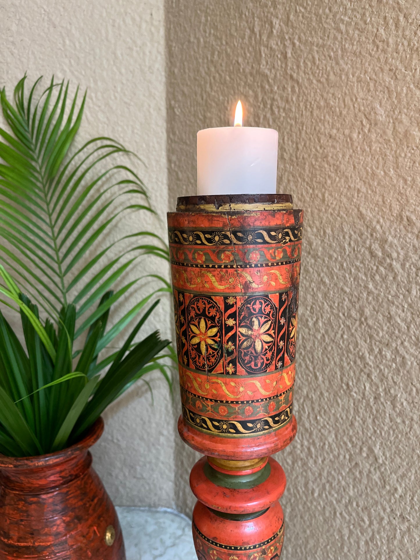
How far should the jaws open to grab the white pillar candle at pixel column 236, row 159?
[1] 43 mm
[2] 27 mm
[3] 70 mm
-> 3
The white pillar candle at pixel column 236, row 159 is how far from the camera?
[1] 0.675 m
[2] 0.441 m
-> 2
